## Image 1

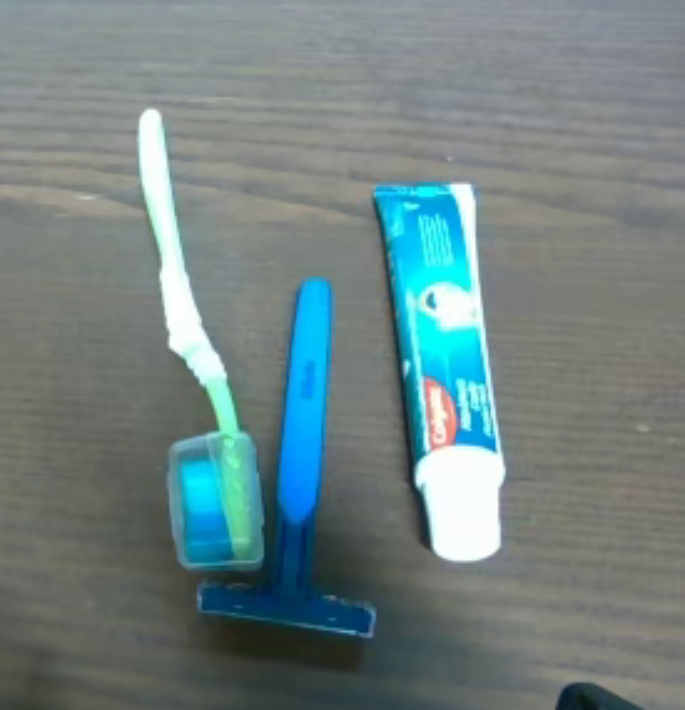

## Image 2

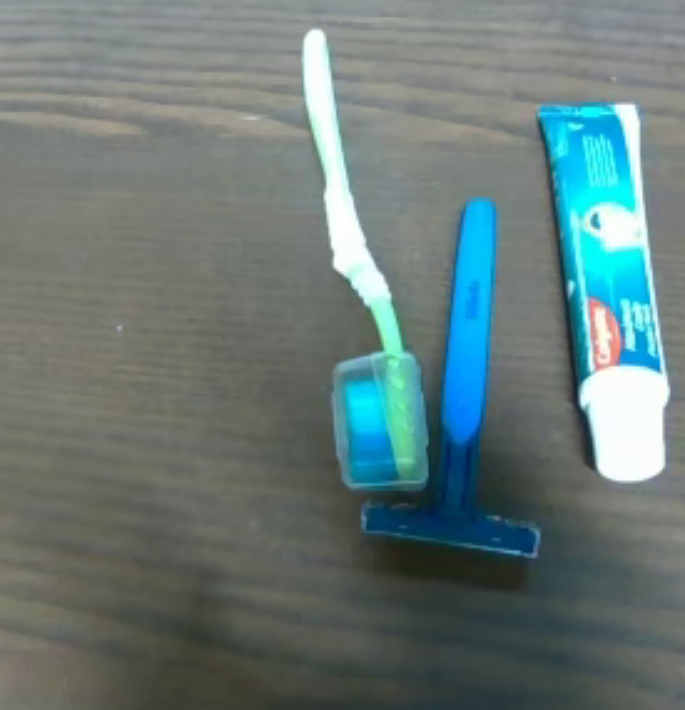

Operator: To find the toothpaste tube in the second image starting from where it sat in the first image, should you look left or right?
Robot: Right
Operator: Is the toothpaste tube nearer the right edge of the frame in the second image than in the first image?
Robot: Yes
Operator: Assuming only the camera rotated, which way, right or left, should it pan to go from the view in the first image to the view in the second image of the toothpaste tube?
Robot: Left
